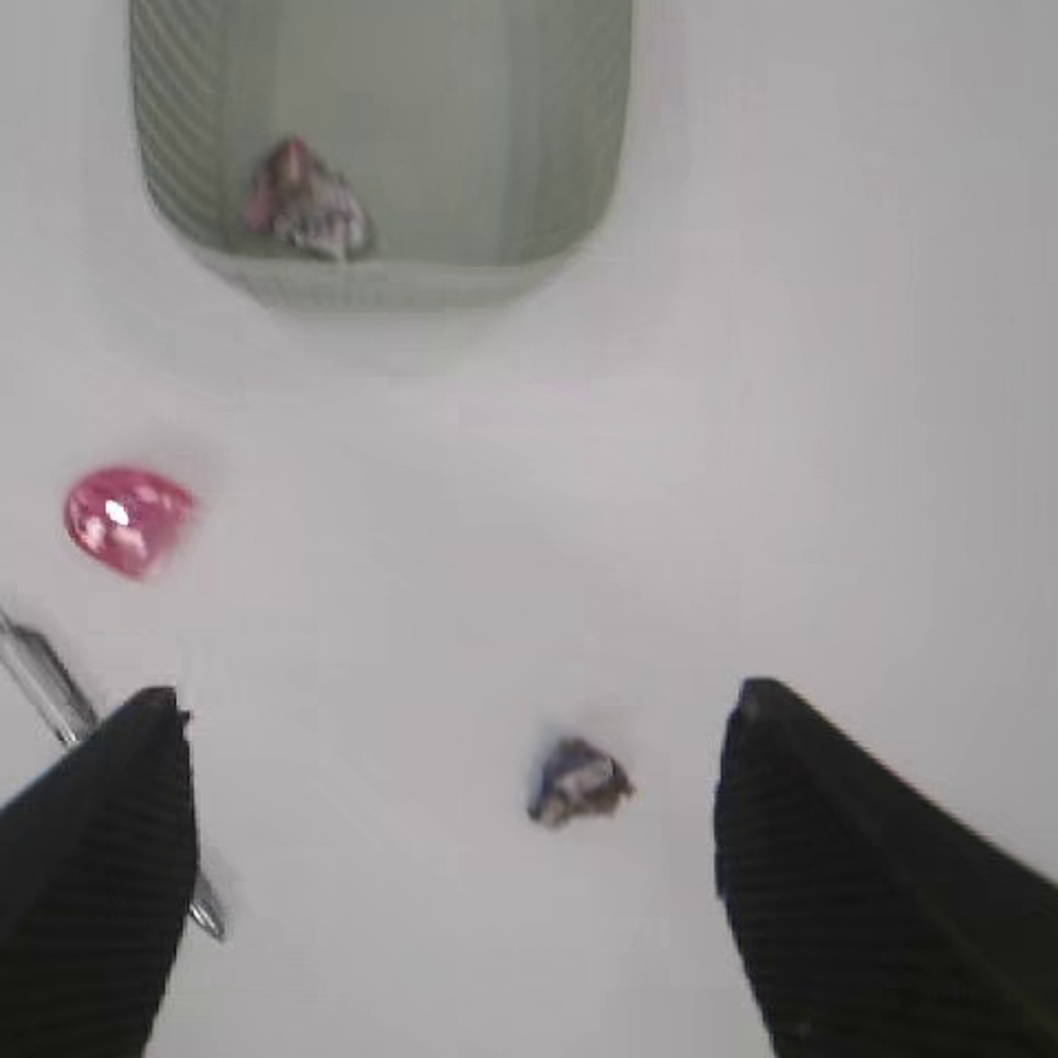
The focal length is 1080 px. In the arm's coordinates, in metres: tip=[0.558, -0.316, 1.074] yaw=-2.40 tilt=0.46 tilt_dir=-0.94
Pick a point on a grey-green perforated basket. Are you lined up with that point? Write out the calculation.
Grey-green perforated basket: pixel (217, 133)
Where the gripper would land: (397, 579)
Offset right in the picture: about -0.067 m
Offset up in the picture: about 0.170 m
Picture right, in the arm's axes = (cos(yaw), sin(yaw)) = (cos(-2.40), sin(-2.40)) = (-0.737, -0.675)
Picture up, in the arm's axes = (-sin(yaw), cos(yaw)) = (0.675, -0.737)
Move = offset right * picture right + offset up * picture up = -0.067 * (-0.737, -0.675) + 0.170 * (0.675, -0.737) = (0.164, -0.080) m
Goal = tip + move = (0.558, -0.316) + (0.164, -0.080) = (0.722, -0.396) m
Distance to move = sqrt(0.164^2 + (-0.080)^2) = 0.182 m
Lined up (within 0.02 m)? 0.182 >= 0.02, so no
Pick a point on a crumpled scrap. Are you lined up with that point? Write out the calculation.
Crumpled scrap: pixel (309, 199)
Where the gripper would land: (397, 579)
Offset right in the picture: about -0.032 m
Offset up in the picture: about 0.144 m
Picture right, in the arm's axes = (cos(yaw), sin(yaw)) = (cos(-2.40), sin(-2.40)) = (-0.737, -0.675)
Picture up, in the arm's axes = (-sin(yaw), cos(yaw)) = (0.675, -0.737)
Move = offset right * picture right + offset up * picture up = -0.032 * (-0.737, -0.675) + 0.144 * (0.675, -0.737) = (0.121, -0.085) m
Goal = tip + move = (0.558, -0.316) + (0.121, -0.085) = (0.679, -0.401) m
Distance to move = sqrt(0.121^2 + (-0.085)^2) = 0.148 m
Lined up (within 0.02 m)? 0.148 >= 0.02, so no
